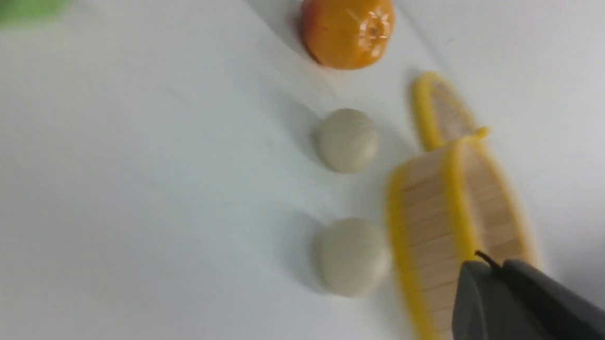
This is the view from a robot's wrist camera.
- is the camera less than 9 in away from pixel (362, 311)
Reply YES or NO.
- NO
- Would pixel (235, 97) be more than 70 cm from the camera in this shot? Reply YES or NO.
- NO
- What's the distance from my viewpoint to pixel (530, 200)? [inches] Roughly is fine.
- Close to 37 in.
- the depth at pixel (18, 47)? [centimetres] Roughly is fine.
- Maybe 20 cm.
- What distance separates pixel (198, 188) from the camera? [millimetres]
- 241 mm from the camera.
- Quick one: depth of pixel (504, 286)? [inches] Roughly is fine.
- The camera is 4 in from pixel (504, 286).
